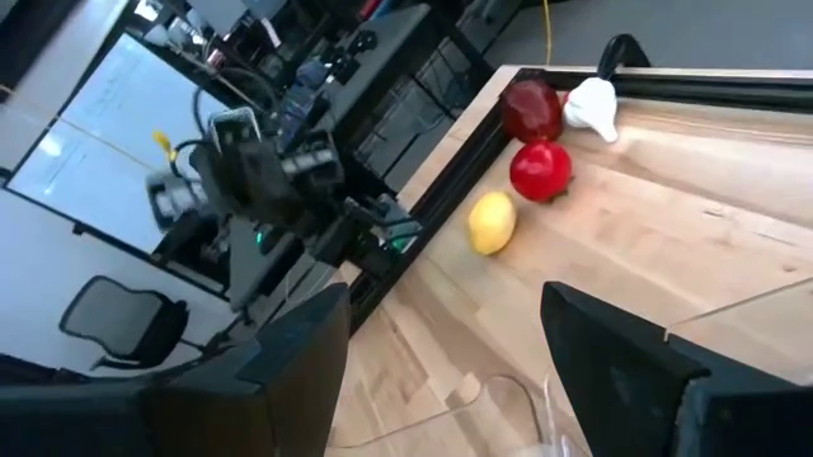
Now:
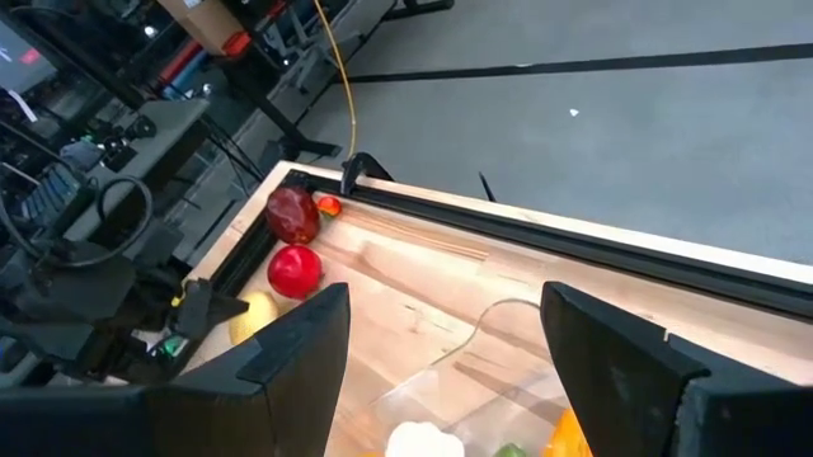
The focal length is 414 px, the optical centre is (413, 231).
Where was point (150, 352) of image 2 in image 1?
[382, 247]
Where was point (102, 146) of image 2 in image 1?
[329, 64]
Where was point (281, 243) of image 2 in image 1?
[516, 144]
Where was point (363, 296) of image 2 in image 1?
[631, 200]
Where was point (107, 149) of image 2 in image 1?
[334, 65]
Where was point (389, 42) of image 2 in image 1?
out of view
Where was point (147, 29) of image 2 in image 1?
out of view
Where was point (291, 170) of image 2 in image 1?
[521, 69]
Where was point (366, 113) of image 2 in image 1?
[562, 35]
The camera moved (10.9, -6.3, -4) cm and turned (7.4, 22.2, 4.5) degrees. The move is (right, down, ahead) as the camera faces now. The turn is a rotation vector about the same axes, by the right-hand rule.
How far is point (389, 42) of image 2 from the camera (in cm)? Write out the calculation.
Same point in image 1: out of view, so can't triangulate
Depth by eye ≈ 308.5 cm
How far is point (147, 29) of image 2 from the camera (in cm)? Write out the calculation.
Same point in image 1: out of view, so can't triangulate
Depth by eye ≈ 295.3 cm
